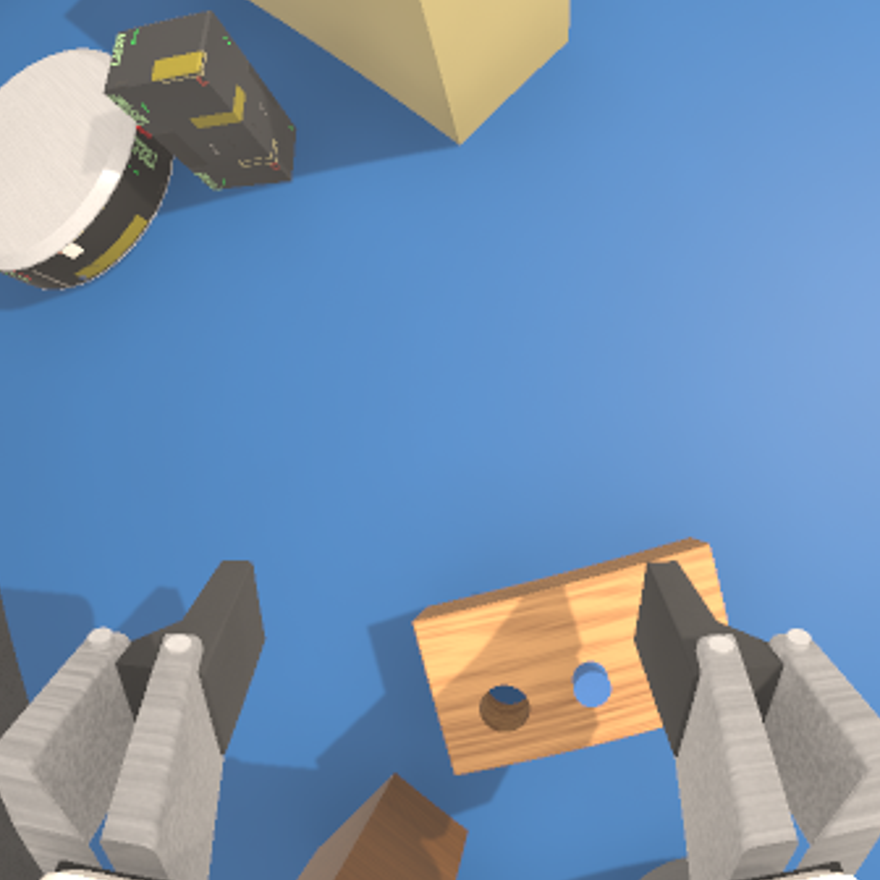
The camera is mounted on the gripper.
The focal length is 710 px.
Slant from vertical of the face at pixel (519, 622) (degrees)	90 deg
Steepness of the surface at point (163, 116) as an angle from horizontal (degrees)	90 deg
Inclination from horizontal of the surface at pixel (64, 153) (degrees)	0 deg
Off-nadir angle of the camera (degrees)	9 deg
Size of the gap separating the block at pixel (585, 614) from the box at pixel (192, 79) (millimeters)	142 mm
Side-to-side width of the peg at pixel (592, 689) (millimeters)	9 mm
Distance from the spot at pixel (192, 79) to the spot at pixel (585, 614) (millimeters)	167 mm
